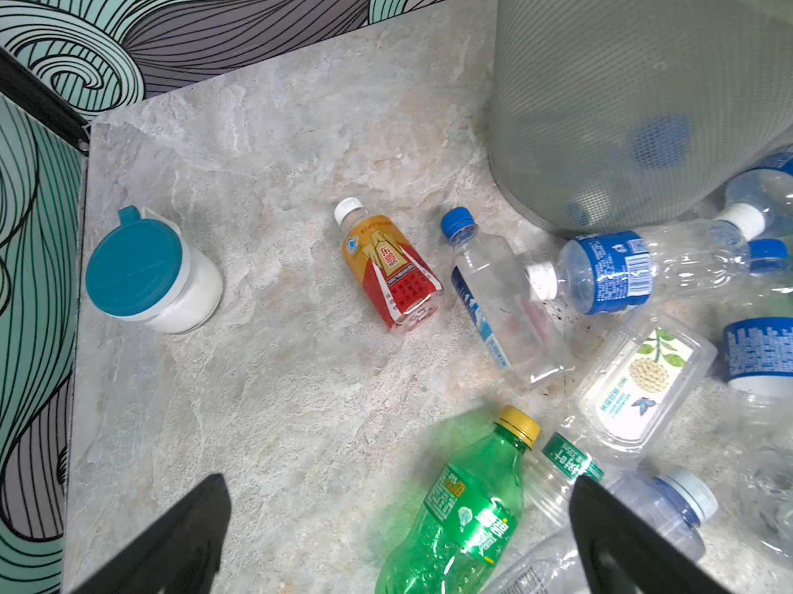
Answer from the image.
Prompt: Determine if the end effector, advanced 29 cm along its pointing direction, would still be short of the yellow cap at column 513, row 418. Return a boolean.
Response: False

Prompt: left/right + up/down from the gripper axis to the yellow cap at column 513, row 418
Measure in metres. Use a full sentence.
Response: Aligning the claw with the yellow cap at column 513, row 418 in gripper coordinates takes 0.089 m to the right and 0.115 m down.

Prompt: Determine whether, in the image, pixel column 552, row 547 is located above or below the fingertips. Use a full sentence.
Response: In the image, pixel column 552, row 547 is below the fingertips.

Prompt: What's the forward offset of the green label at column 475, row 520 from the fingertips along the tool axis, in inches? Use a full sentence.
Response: Depth-wise, along the approach, the green label at column 475, row 520 lies in front of the fingers by 3.3 in.

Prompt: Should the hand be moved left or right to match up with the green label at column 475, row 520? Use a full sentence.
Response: Relative to the end effector, the green label at column 475, row 520 falls on the right.

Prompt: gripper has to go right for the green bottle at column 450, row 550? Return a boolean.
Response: True

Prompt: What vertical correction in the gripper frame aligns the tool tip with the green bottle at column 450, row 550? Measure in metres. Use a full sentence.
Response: The up/down move of the end effector in its own frame that lines it up with the green bottle at column 450, row 550 is 0.161 m down.

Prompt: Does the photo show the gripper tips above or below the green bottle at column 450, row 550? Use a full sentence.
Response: The gripper tips appear above the green bottle at column 450, row 550 in the photo.

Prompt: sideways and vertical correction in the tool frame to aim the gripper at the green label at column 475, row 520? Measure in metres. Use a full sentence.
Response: The alignment correction needed for the green label at column 475, row 520 in the end effector's frame is 0.052 m to the right and 0.145 m down.

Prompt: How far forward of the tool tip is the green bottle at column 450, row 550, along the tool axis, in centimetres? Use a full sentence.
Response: Measured along the approach axis, the fingertips are short of the green bottle at column 450, row 550 by 7.4 cm.

